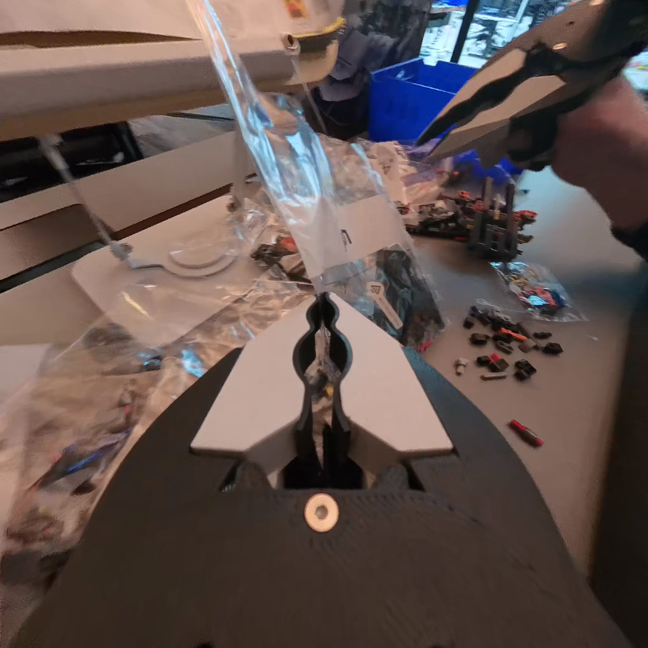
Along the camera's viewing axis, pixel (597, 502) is 19.0 cm out.
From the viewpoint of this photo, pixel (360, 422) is 6.9 cm away.
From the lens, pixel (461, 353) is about 25.8 cm away.
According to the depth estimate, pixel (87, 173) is 95.4 cm from the camera.
